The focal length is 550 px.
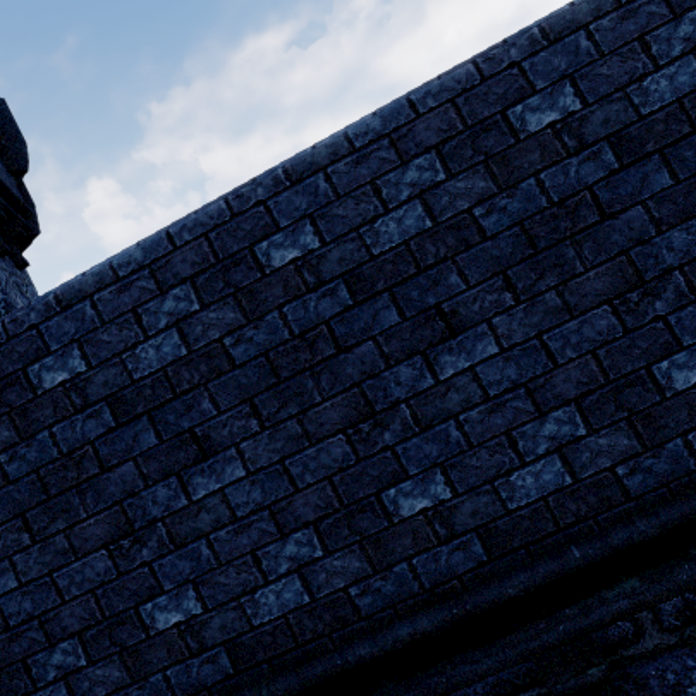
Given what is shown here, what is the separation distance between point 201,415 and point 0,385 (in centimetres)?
122

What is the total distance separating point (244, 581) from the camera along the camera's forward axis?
10.1 feet

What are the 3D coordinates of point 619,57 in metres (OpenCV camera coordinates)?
(1.37, -1.51, 2.97)

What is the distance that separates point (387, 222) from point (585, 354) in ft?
4.00

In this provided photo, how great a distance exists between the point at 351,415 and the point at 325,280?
2.43 feet

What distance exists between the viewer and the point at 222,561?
10.1 ft

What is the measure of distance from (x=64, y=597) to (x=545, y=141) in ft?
12.0

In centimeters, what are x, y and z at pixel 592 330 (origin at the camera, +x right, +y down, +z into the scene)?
(122, -11, 305)

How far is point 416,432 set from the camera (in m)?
3.06

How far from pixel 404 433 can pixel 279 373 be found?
0.74 metres

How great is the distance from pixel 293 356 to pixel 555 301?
1.40 metres

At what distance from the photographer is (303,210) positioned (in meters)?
2.97

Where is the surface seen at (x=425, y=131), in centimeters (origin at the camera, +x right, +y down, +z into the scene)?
(40, -117, 297)

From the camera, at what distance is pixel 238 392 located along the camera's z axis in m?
3.03

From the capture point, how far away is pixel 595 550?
3.06 meters

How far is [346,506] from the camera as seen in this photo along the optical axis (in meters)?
3.07

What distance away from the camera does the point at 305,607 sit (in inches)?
122

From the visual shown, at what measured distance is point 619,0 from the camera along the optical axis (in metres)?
2.95
